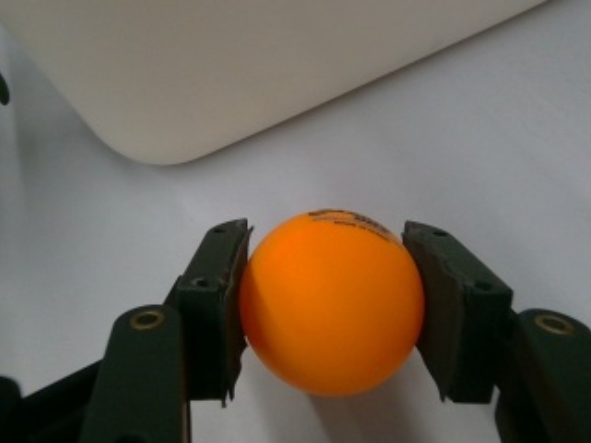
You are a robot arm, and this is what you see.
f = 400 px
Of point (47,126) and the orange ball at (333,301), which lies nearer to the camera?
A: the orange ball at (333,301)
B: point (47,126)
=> A
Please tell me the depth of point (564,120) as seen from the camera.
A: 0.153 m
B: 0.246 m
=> A
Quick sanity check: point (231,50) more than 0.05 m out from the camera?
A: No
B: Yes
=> B
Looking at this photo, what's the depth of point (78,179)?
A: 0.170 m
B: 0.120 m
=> A
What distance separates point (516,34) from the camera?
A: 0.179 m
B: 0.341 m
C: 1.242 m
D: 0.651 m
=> A
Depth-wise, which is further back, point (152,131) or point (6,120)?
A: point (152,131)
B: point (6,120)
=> B
